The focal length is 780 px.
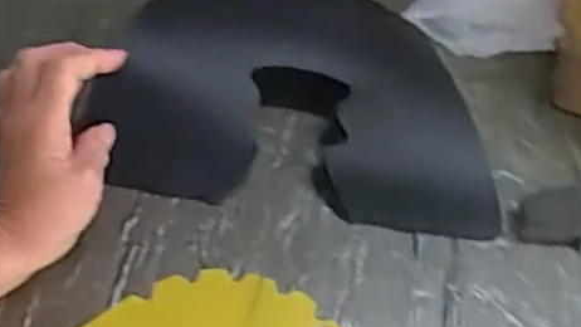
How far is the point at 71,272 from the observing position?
46.5 cm

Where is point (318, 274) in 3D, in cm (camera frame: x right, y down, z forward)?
(1.7, 7.0, 48.6)

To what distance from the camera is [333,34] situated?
0.57 m

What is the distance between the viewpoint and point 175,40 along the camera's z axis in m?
0.54

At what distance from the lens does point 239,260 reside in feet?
1.59

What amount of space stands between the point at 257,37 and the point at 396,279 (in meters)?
0.19

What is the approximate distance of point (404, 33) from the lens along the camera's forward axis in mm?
576

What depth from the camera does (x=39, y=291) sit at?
0.45 m

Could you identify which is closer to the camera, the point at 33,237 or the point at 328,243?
the point at 33,237

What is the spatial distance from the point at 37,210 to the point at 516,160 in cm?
32.2

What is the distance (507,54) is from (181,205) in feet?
0.91

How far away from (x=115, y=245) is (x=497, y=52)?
32.4 cm

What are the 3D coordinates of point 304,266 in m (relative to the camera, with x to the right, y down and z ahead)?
(0.009, 0.065, 0.490)

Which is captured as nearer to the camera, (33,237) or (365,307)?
(33,237)

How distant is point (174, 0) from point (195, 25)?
0.087ft

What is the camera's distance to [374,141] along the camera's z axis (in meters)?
0.53

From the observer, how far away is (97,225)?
0.48 metres

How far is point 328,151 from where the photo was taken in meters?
0.52

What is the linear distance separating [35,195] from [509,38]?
0.37 metres

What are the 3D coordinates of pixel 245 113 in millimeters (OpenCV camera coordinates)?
(-31, -33, 538)
